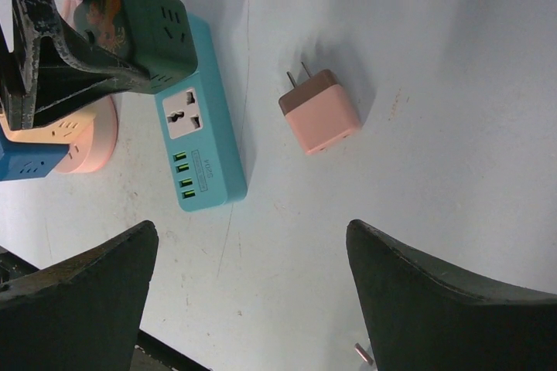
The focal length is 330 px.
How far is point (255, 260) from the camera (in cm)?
28.1
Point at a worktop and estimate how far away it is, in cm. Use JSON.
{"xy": [478, 154], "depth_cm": 20.2}
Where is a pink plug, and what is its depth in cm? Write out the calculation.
Location: (319, 112)
Edges: (286, 120), (345, 88)
Span in the image = sqrt((345 - 286)^2 + (120 - 88)^2) = 67 px
Real span ≈ 4.3 cm
Distance from the camera = focal length * real span / span in the image = 330 * 4.3 / 67 = 21.2 cm
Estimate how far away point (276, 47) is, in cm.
25.4
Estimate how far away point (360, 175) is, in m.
0.235
